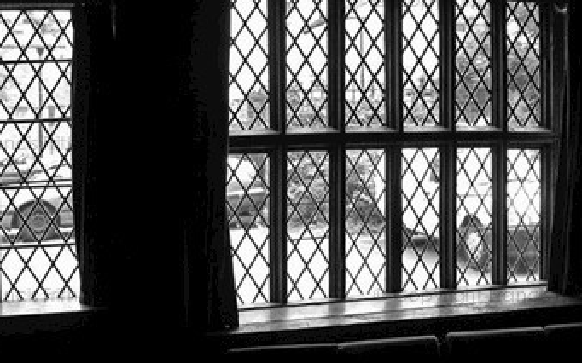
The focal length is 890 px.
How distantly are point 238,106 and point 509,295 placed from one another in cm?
200

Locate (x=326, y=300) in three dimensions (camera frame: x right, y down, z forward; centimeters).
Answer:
(21, 69, 519)

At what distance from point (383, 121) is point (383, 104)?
0.10m

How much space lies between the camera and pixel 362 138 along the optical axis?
17.0 feet

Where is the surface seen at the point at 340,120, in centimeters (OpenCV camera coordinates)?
(29, -35, 515)

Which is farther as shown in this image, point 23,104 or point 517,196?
point 517,196

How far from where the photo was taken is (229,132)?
4928 millimetres

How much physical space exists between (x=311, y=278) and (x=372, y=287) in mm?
392

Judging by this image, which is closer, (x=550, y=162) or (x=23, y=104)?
(x=23, y=104)

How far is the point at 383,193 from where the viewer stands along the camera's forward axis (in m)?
5.34

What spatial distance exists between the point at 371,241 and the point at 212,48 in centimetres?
159

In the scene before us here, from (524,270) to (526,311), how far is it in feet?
1.66

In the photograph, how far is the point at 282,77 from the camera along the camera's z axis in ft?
16.5

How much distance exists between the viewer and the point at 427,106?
5.42 metres

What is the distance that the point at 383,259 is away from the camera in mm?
5369

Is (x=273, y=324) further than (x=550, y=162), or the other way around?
(x=550, y=162)

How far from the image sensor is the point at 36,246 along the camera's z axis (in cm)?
467

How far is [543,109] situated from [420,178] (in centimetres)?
95

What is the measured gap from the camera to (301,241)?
17.0 feet

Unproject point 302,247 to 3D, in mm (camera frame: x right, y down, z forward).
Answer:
(68, 384, 5193)

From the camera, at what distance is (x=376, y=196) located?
17.5 feet
